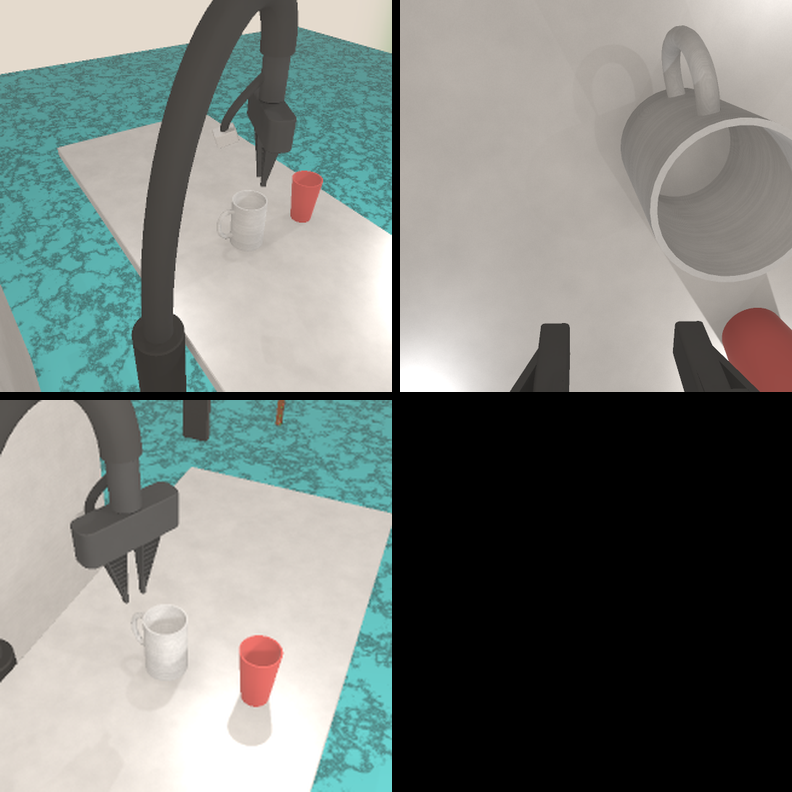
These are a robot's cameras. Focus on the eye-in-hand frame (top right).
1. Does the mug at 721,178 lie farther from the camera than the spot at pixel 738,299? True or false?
False.
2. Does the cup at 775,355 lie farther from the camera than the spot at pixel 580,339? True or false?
False.
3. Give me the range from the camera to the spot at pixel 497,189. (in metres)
Approximately 0.297 m.
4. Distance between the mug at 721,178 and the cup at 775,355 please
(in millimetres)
Approximately 115 mm.
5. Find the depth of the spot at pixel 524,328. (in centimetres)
Approximately 33.3 cm.
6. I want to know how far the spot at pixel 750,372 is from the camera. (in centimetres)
Approximately 28.7 cm.
